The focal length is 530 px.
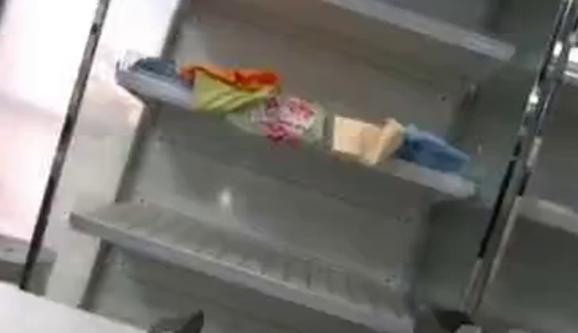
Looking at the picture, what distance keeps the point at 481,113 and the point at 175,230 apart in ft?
2.848

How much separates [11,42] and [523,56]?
1.662 metres

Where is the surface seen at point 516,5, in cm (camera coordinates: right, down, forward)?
(59.5, -41.8, 139.2)

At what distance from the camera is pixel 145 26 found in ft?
4.651

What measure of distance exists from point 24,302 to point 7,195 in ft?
5.061

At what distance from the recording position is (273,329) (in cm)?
156.6

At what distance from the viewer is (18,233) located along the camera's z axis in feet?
6.145

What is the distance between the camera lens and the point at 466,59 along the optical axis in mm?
1338

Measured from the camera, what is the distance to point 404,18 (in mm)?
1255

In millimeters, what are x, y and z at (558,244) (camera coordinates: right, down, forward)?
(623, 181, 1189)

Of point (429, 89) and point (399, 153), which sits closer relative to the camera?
point (399, 153)

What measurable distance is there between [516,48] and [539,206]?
1.307 feet

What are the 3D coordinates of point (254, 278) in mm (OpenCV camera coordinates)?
(-81, 267, 1240)

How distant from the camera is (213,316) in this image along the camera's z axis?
1.580 meters

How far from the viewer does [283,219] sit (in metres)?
1.599

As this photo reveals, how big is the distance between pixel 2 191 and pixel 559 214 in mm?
1786

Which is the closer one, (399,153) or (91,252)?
(399,153)

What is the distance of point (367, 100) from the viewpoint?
63.35 inches

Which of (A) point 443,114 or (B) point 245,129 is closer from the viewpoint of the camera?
(B) point 245,129

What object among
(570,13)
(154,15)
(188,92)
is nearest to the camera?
(570,13)

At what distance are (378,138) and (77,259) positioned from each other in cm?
86.8

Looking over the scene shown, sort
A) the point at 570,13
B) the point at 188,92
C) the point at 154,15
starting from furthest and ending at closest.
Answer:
1. the point at 154,15
2. the point at 188,92
3. the point at 570,13

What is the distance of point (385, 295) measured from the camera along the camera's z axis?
1437 millimetres
